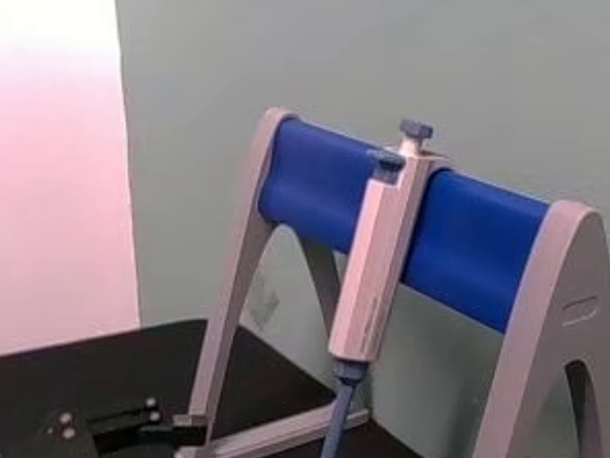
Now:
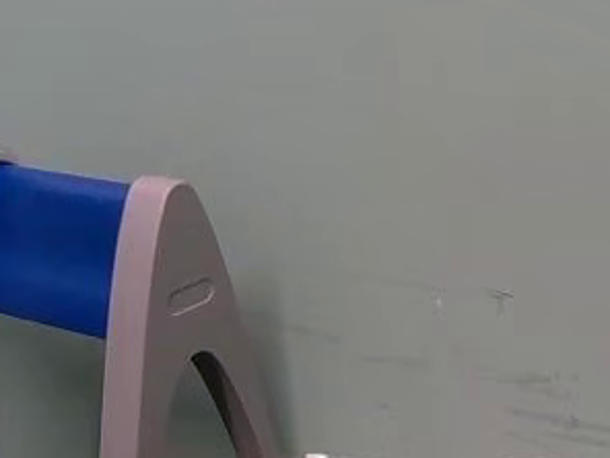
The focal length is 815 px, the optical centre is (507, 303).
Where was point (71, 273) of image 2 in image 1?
[485, 271]
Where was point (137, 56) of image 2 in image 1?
[562, 87]
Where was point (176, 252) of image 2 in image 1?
[577, 270]
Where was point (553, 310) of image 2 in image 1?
out of view
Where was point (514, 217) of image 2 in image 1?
out of view
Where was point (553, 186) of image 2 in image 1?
out of view
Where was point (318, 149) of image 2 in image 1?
out of view
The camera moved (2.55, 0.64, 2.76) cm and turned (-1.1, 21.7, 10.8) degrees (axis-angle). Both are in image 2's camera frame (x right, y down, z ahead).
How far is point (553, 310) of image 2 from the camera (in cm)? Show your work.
Match in image 1: out of view, so can't triangulate
Depth by eye ≈ 38.5 cm
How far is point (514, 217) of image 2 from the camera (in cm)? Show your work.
Match in image 1: out of view, so can't triangulate
Depth by eye ≈ 37.8 cm
